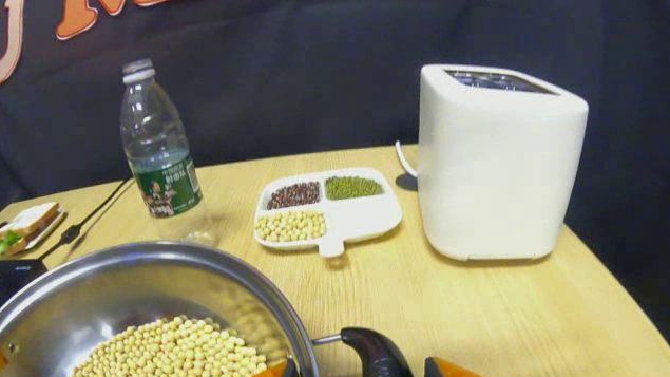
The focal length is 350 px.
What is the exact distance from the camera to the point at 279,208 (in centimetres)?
36.9

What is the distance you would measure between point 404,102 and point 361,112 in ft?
0.273

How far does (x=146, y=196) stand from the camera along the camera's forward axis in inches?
11.38

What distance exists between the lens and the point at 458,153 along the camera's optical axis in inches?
9.04

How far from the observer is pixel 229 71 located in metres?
0.574

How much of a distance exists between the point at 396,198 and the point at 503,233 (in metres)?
0.170

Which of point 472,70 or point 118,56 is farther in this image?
point 118,56

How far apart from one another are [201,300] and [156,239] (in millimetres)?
212

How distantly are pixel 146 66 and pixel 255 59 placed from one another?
0.342m

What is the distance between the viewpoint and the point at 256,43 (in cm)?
55.1

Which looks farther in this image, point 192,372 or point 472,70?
point 472,70

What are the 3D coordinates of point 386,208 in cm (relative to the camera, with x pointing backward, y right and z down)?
(-34.7, 5.4, 2.3)

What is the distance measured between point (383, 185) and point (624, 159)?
1.726ft

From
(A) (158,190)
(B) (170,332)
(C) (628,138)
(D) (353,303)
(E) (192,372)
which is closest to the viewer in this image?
(E) (192,372)

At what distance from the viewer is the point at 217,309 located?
0.668 ft

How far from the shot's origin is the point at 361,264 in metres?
0.291

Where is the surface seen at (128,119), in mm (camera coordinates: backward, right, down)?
(-262, -189, -75)

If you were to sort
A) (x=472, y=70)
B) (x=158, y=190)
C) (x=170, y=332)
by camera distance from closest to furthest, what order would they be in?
(x=170, y=332) < (x=158, y=190) < (x=472, y=70)

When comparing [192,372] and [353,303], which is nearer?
[192,372]

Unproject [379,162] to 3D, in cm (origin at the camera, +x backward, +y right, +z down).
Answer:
(-51.8, 6.8, -4.7)

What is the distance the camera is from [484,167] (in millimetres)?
225

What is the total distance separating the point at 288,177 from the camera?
44.8 centimetres

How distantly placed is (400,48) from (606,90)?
17.29 inches
